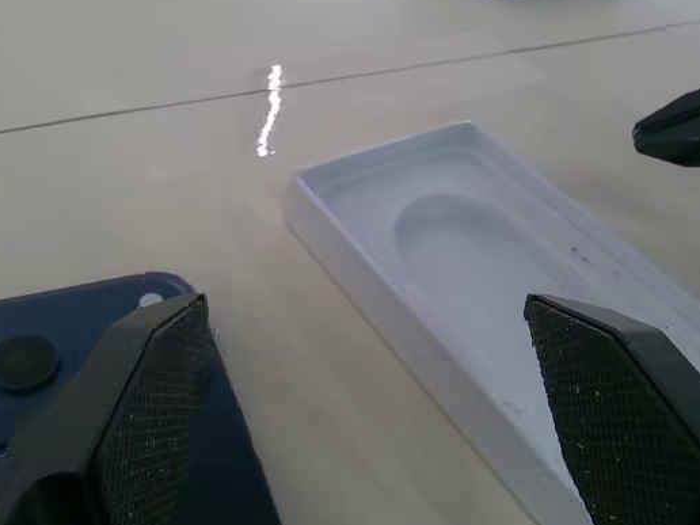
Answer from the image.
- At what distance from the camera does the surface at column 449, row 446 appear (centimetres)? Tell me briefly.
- The camera sees the surface at column 449, row 446 at a depth of 14.4 centimetres.
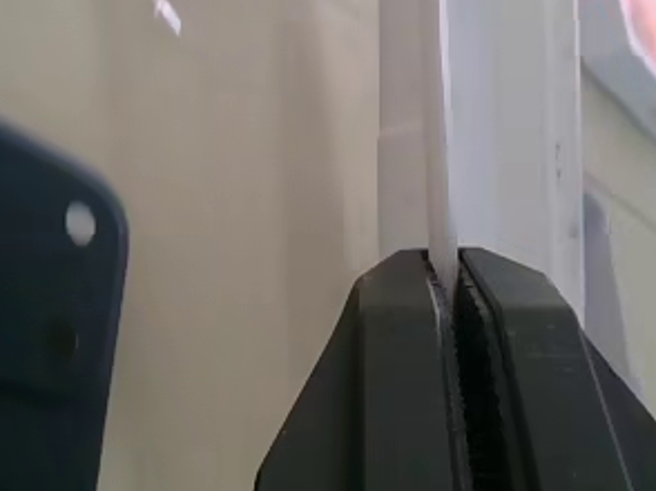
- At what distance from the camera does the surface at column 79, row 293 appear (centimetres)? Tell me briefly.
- The camera sees the surface at column 79, row 293 at a depth of 15.0 centimetres.
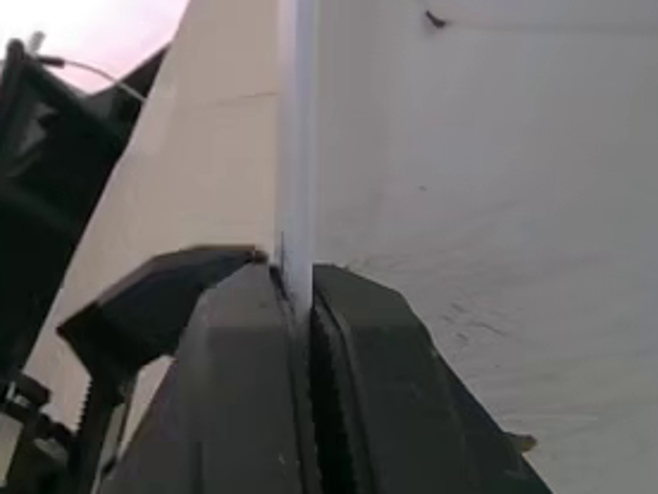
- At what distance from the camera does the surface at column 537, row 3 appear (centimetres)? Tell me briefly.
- The camera sees the surface at column 537, row 3 at a depth of 13.2 centimetres.
